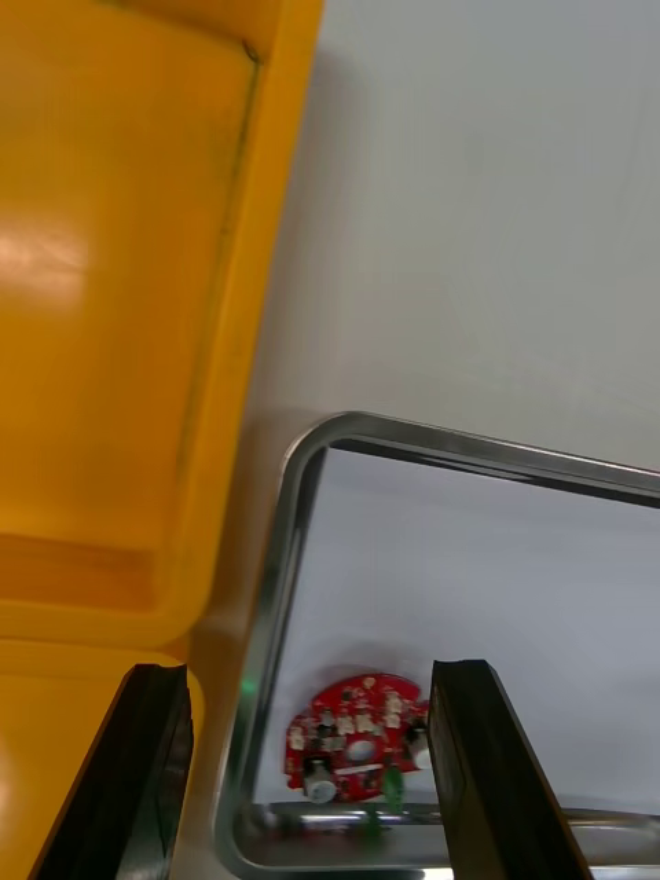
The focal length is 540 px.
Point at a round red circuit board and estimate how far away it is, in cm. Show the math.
Location: (351, 734)
Edge pixels: (286, 732), (412, 740)
Apparent size = √((412 − 286)² + (740 − 732)²) = 126 px
Actual size ≈ 7.5 cm
Distance = focal length × actual size ÷ apparent size = 540 × 7.5 ÷ 126 = 32.1 cm
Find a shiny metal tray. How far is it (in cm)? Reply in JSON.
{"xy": [248, 839], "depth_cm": 29.1}
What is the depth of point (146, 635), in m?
0.223
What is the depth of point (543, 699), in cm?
34.8
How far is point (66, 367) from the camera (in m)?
0.268
